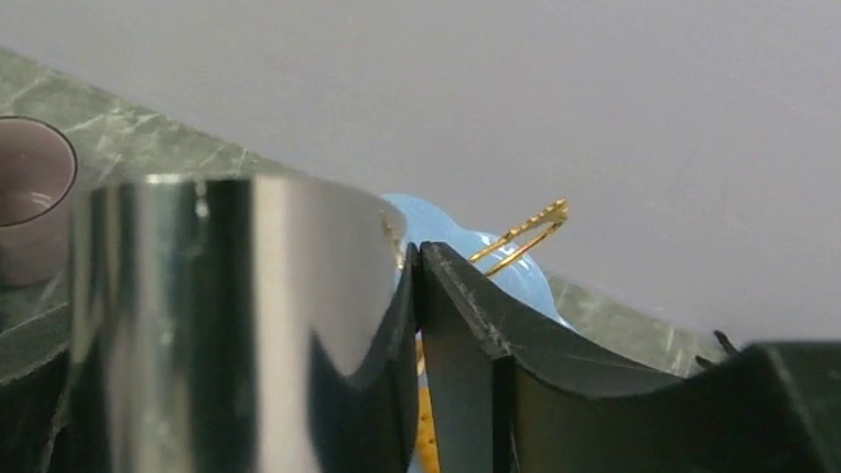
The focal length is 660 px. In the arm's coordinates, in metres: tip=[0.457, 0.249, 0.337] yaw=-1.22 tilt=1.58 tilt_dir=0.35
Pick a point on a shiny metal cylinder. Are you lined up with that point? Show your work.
Shiny metal cylinder: at (244, 370)
Spot straight below the gripper: below the image
Offset right in the image ~ -0.014 m
Offset up in the image ~ -0.048 m, ignoring height (the point only appears above the landing spot because of the viewpoint)
Image right, in the arm's axes = (cos(yaw), sin(yaw)) = (cos(-1.22), sin(-1.22)) = (0.344, -0.939)
Image up, in the arm's axes = (-sin(yaw), cos(yaw)) = (0.939, 0.344)
Move = offset right * image right + offset up * image up = -0.014 * (0.344, -0.939) + (-0.048) * (0.939, 0.344) = (-0.050, -0.003) m
Goal = tip + move = (0.457, 0.249) + (-0.050, -0.003) = (0.407, 0.246) m
Distance to move = sqrt((-0.050)**2 + (-0.003)**2) = 0.050 m
Lined up (within 0.02 m)? 0.050 >= 0.02, so no
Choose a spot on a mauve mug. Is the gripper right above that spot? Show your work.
Mauve mug: at (2, 165)
Spot straight below the gripper: below the image
Offset right in the image ~ -0.180 m
Offset up in the image ~ 0.224 m
Image right, in the arm's axes = (cos(yaw), sin(yaw)) = (cos(-1.22), sin(-1.22)) = (0.344, -0.939)
Image up, in the arm's axes = (-sin(yaw), cos(yaw)) = (0.939, 0.344)
Move = offset right * image right + offset up * image up = -0.180 * (0.344, -0.939) + 0.224 * (0.939, 0.344) = (0.148, 0.246) m
Goal = tip + move = (0.457, 0.249) + (0.148, 0.246) = (0.605, 0.495) m
Distance to move = sqrt(0.148**2 + 0.246**2) = 0.287 m
Lined up (within 0.02 m)? 0.287 >= 0.02, so no
